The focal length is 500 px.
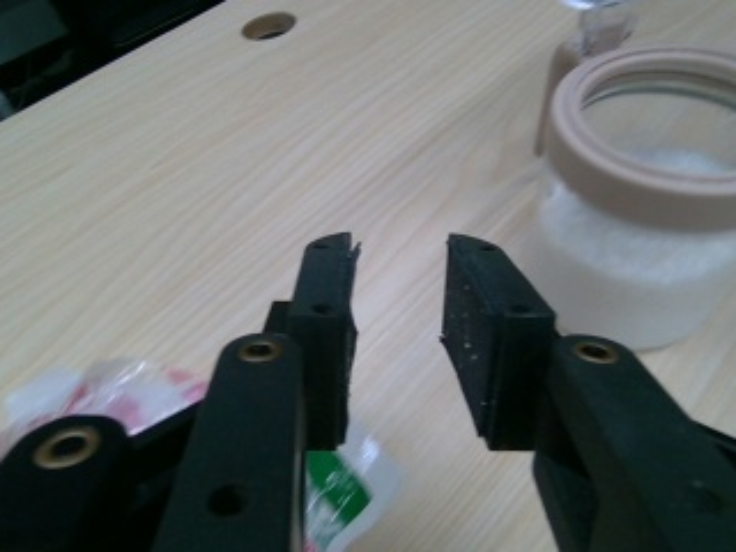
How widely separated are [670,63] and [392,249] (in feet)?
0.465

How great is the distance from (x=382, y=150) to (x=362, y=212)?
5.4cm

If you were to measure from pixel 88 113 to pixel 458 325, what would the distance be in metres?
0.401

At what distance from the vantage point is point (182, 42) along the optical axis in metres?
0.444

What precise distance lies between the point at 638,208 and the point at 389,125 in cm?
20.5

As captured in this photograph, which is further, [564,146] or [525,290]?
[564,146]

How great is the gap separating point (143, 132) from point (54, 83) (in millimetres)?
1623

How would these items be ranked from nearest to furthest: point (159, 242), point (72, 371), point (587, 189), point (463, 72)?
point (587, 189) → point (72, 371) → point (159, 242) → point (463, 72)

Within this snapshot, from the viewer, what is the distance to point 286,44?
0.412 m

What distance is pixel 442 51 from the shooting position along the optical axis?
0.372 metres

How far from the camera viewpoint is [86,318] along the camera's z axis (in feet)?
0.860

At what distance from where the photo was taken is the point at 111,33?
0.994 metres

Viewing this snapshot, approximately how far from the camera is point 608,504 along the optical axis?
0.057 m

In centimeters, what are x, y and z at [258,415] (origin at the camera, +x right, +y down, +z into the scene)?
(-1.3, 1.7, 6.1)

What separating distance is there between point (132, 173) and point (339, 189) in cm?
14.7

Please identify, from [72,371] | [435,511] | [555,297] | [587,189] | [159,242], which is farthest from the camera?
[159,242]

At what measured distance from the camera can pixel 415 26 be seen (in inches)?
15.80

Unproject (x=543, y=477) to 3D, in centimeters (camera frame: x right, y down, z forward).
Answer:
(2.7, 3.1, 7.7)

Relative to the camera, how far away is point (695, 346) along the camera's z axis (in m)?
0.207

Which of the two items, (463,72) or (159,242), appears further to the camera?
(463,72)

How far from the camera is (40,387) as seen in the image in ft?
0.778

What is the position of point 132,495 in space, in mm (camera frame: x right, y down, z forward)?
(-29, 27, 61)
